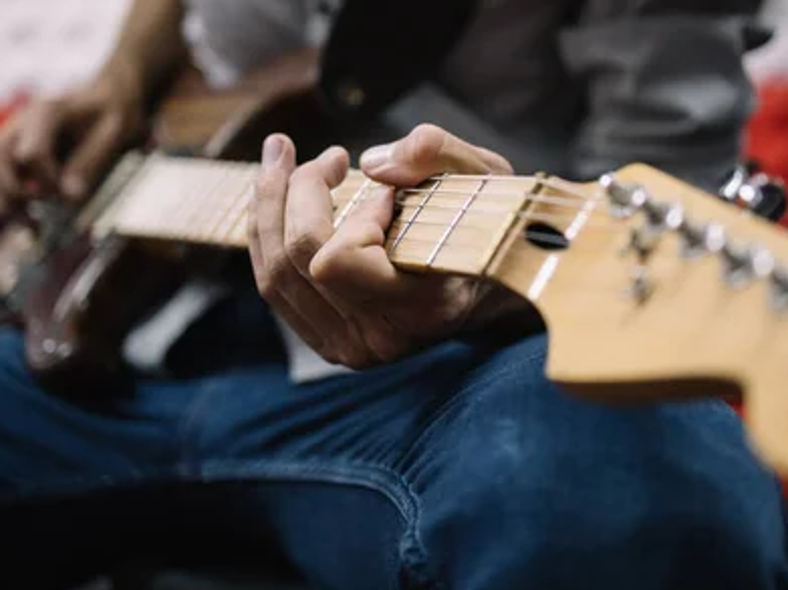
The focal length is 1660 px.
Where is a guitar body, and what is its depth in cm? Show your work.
Location: (117, 268)
Edge pixels: (25, 337), (315, 55)
Size in pixels = √((315 - 25)² + (337 - 55)²) = 405 px
Physical size ≈ 28.0 cm
Distance = focal length × physical size / size in pixels = 1660 × 28.0 / 405 = 114.8 cm
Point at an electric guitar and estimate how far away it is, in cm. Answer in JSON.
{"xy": [593, 292], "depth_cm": 69.5}
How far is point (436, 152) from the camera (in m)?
0.813
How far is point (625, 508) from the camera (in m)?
0.724
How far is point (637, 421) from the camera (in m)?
0.752
